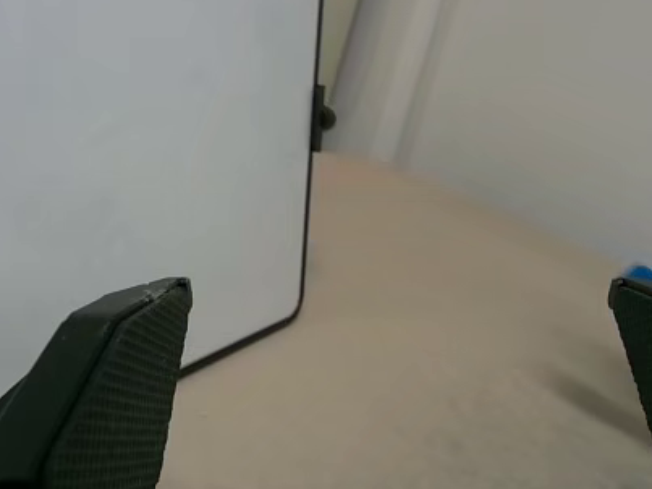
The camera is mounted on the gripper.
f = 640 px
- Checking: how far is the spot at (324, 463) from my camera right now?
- Maybe 23.5 centimeters.
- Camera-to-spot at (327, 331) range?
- The camera is 34.2 centimeters from the spot at (327, 331).
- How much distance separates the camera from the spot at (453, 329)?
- The camera is 38.3 centimeters from the spot at (453, 329).
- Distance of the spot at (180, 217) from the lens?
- Somewhere near 23.4 centimeters.
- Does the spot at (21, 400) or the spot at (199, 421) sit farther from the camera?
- The spot at (199, 421), it's more distant.
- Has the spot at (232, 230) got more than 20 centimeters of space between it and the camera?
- Yep.
